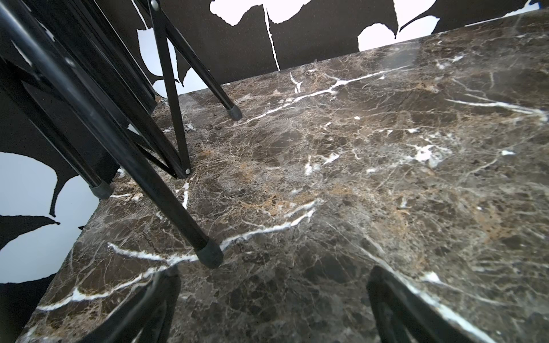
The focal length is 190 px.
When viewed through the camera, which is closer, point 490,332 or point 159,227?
point 490,332

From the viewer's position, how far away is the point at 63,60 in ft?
0.303

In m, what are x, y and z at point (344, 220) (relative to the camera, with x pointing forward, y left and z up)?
(0.172, -0.067, -0.045)

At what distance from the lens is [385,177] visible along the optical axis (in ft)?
0.619

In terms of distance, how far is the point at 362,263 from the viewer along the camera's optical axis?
5.85 inches

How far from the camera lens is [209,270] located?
171 millimetres

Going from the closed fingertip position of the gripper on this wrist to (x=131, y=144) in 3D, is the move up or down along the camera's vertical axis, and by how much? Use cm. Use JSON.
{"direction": "up", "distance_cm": 6.3}

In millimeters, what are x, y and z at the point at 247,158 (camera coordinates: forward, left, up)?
(246, 28, 9)

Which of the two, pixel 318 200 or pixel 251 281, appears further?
pixel 318 200

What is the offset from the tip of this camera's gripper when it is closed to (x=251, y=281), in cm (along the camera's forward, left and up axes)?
(6.3, 1.5, -3.8)

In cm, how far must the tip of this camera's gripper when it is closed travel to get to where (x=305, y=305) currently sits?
6.9

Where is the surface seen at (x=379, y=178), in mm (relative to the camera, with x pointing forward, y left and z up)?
(190, -108, -11)

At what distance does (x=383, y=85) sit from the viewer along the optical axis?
0.279 m

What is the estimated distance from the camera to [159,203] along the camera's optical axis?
13.0 cm

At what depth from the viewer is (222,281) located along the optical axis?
163 mm

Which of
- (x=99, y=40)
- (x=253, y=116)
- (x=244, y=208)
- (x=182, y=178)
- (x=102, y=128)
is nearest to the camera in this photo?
(x=102, y=128)

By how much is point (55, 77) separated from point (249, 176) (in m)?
0.165

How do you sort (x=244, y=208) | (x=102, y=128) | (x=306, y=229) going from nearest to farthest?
1. (x=102, y=128)
2. (x=306, y=229)
3. (x=244, y=208)

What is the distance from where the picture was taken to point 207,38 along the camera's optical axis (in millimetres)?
358

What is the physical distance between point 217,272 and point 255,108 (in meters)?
0.230

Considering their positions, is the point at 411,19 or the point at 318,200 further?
the point at 411,19

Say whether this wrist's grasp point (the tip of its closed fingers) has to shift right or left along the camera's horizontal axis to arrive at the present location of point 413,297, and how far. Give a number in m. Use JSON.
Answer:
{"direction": "right", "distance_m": 0.053}

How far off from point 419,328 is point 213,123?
0.308 meters

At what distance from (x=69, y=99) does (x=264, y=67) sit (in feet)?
1.140

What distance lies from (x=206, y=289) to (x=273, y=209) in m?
0.087

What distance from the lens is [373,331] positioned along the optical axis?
0.124 meters
